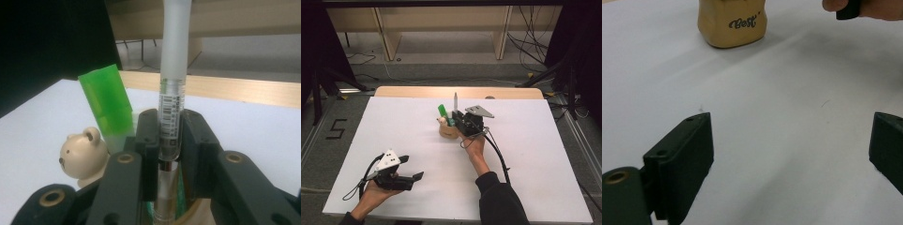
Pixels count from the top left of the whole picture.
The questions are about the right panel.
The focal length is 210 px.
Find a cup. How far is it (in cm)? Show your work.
Pixel: (732, 18)
Endpoints: (698, 21), (766, 21)
Size in pixels = 766 - 698 = 68 px
True size: about 8.0 cm
Distance = focal length * true size / size in pixels = 210 * 8.0 / 68 = 24.7 cm
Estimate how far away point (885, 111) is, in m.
0.207
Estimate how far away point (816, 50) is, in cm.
26.7
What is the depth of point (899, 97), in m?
0.222
